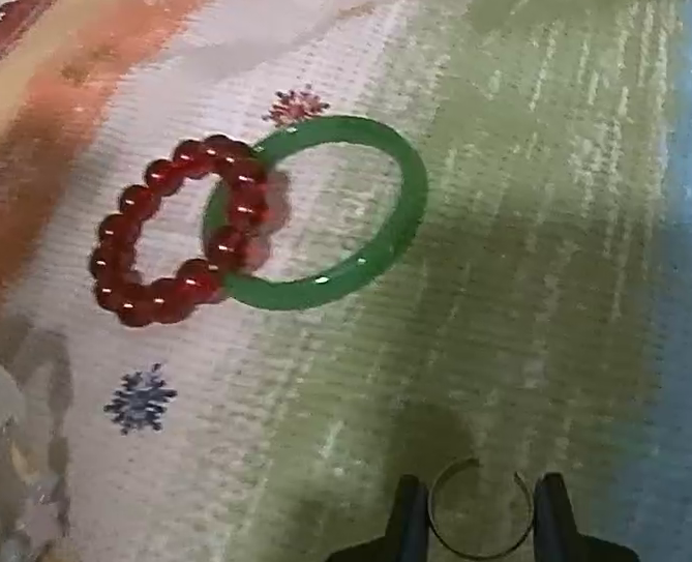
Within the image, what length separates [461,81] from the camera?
219 mm

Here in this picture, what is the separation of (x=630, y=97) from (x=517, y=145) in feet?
0.149

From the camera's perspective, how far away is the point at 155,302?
191 millimetres

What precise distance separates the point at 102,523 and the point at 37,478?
0.103 ft

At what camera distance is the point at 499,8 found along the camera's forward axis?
0.241 meters

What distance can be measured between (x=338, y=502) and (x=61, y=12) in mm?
369

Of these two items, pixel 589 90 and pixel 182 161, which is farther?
pixel 182 161

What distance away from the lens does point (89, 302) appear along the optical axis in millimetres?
205

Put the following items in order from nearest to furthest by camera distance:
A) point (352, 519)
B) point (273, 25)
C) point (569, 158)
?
point (352, 519), point (569, 158), point (273, 25)

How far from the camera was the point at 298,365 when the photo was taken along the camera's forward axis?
0.170 m

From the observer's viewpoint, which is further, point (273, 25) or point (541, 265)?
point (273, 25)

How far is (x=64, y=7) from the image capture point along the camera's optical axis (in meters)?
0.366

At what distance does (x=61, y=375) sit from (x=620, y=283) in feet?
0.565

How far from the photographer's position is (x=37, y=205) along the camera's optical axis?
9.56 inches

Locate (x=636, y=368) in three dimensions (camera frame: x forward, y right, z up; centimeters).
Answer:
(14.4, 7.1, -2.1)

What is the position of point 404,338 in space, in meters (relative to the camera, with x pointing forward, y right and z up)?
(0.167, 0.015, -0.015)

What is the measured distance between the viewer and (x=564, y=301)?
0.160 meters
